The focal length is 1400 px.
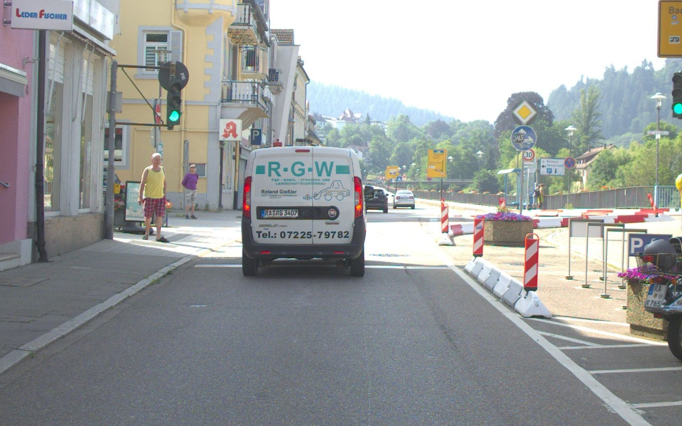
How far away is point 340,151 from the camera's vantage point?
19196mm

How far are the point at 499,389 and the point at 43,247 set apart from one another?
11.6 meters

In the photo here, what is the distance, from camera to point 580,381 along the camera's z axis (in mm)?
10386

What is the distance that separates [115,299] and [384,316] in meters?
3.29

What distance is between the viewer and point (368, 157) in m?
19.2

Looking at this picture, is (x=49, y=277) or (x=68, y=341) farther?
(x=49, y=277)

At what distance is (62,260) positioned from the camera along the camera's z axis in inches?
817

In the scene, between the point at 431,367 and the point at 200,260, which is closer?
the point at 431,367

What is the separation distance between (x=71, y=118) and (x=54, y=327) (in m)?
10.8

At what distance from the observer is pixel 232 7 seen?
51986 millimetres

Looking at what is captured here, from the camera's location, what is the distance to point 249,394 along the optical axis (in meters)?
9.40

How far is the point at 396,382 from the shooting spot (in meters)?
10.1

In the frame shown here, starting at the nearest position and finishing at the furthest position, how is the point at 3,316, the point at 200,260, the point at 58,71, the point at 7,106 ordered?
the point at 3,316 → the point at 7,106 → the point at 58,71 → the point at 200,260

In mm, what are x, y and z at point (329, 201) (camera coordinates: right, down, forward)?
(-156, -154, 19130)

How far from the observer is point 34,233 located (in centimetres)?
1991

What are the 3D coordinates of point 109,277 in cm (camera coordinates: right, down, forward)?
(-305, 84, 1841)

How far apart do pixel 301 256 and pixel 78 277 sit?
119 inches

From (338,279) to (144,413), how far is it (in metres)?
10.6

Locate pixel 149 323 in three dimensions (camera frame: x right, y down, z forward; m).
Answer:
(-1.90, 1.08, 13.83)

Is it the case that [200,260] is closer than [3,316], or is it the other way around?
[3,316]

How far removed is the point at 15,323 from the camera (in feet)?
42.9

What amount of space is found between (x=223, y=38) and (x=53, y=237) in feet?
107

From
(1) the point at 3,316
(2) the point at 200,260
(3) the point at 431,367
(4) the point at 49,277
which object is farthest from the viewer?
(2) the point at 200,260
